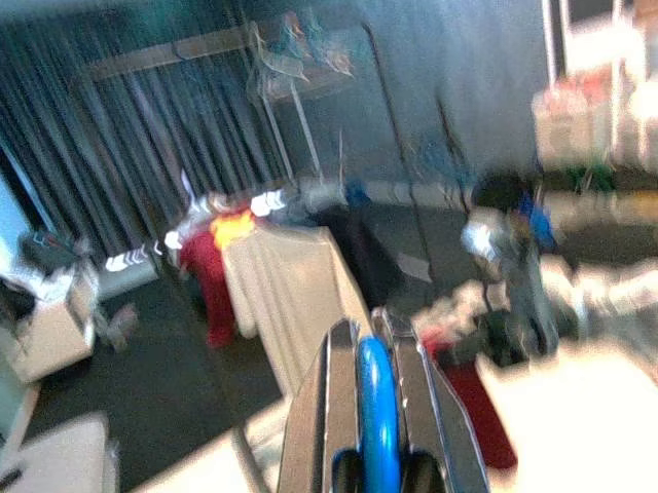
the surface at <296, 268> camera depth ... 47.6 inches
distance camera to the surface at <376, 380> ... 3.2 inches
direct distance the surface at <236, 281>–the surface at <315, 241> ... 13.2 inches
deeper object, the surface at <315, 241> vs the surface at <229, 254> ... the surface at <229, 254>
more distant of the surface at <498, 353> / the surface at <360, 458> ... the surface at <498, 353>
camera-to-surface at <236, 281> distance ... 50.4 inches
